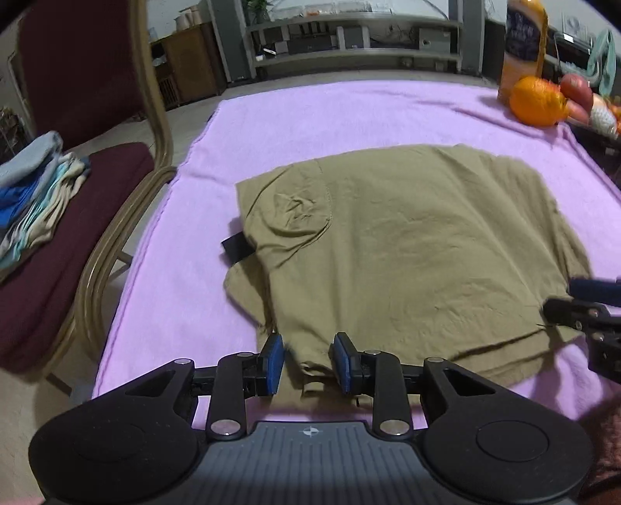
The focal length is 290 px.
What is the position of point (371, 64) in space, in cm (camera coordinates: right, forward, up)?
(46.5, 180.1, 164.7)

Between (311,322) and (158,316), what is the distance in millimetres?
125

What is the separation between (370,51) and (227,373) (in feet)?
7.409

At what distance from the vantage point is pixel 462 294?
0.152 meters

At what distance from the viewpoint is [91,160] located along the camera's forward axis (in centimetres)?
32.5

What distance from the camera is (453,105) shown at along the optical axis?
0.377m

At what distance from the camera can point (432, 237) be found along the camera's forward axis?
0.172 meters

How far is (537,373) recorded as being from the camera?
0.439 ft

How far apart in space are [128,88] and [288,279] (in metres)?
0.428

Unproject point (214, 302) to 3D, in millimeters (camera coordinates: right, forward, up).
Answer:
(-71, 202, -21)

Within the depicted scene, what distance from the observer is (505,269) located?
15.9cm

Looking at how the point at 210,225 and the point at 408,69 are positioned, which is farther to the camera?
the point at 408,69

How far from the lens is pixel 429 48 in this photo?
156.7 centimetres

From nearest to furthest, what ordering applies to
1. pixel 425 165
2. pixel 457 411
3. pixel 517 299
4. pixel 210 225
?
pixel 457 411 → pixel 517 299 → pixel 425 165 → pixel 210 225

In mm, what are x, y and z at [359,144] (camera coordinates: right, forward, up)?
(57, 316, 154)

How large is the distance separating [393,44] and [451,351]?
2.421 meters

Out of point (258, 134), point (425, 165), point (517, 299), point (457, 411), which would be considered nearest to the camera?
point (457, 411)

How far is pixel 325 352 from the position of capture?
144 mm

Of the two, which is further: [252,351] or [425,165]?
[425,165]

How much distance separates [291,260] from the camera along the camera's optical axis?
179 millimetres

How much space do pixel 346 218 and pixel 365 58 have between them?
2298 mm

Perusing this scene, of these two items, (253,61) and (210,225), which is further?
(253,61)

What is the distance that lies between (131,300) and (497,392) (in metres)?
0.254
